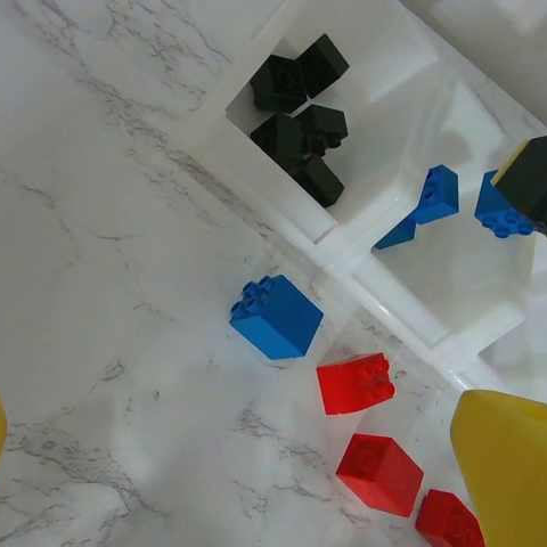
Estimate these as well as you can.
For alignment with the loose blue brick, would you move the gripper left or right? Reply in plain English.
Right, judging by the image.

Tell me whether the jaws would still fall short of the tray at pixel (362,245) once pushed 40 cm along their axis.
Nope.

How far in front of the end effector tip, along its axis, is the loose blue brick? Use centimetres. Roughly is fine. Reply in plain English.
About 14 cm along the axis.

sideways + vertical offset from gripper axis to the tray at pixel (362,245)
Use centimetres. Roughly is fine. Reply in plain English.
It's 8 cm right and 5 cm down in the gripper's frame.

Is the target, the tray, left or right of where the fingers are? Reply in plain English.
I'd say right.

